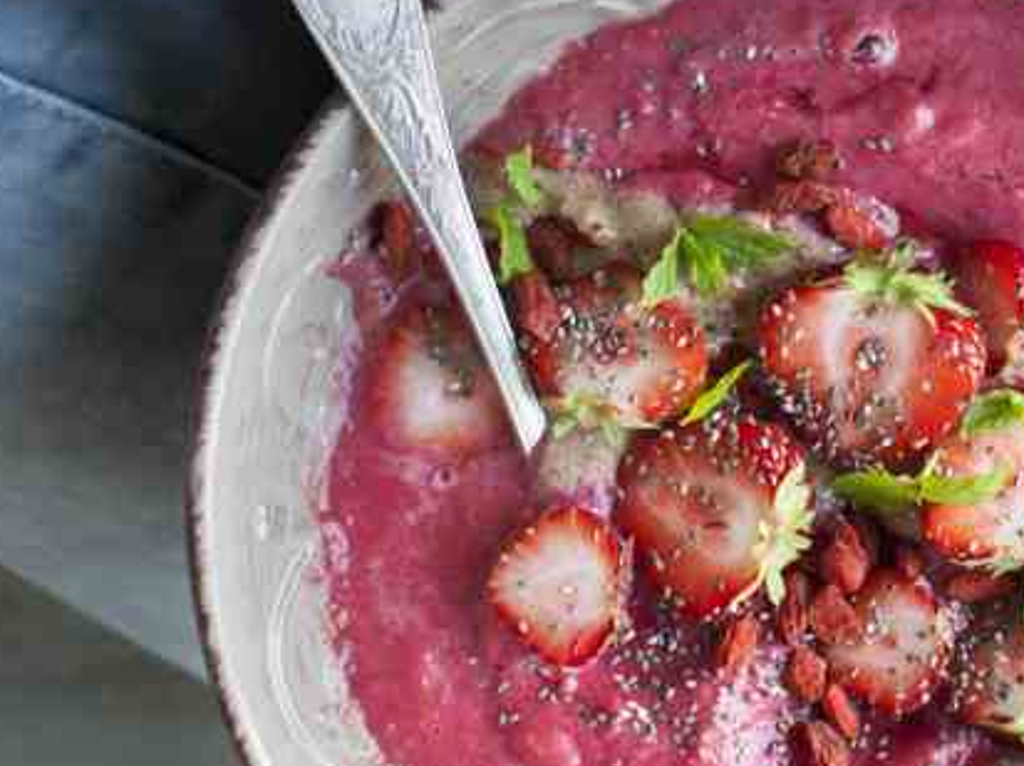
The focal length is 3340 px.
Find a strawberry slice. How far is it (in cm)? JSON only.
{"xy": [873, 355], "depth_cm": 54.3}
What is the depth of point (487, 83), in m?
0.55
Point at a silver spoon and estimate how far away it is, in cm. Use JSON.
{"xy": [390, 75], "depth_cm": 53.2}
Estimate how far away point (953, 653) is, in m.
0.56
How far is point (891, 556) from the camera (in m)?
0.56
